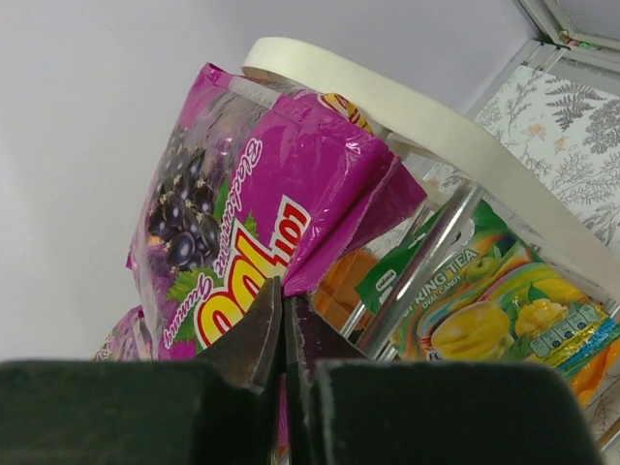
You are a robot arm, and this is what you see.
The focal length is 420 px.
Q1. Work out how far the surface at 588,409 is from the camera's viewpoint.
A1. The surface at 588,409 has a depth from the camera of 40.5 cm.

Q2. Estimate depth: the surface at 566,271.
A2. Seen from the camera, the surface at 566,271 lies at a depth of 27.5 cm.

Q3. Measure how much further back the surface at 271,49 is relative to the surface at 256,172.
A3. The extra depth of the surface at 271,49 over the surface at 256,172 is 3.5 cm.

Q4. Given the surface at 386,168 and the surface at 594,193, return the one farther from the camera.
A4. Comparing the surface at 594,193 and the surface at 386,168, the more distant object is the surface at 594,193.

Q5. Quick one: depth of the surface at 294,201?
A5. The estimated depth of the surface at 294,201 from the camera is 13.6 cm.

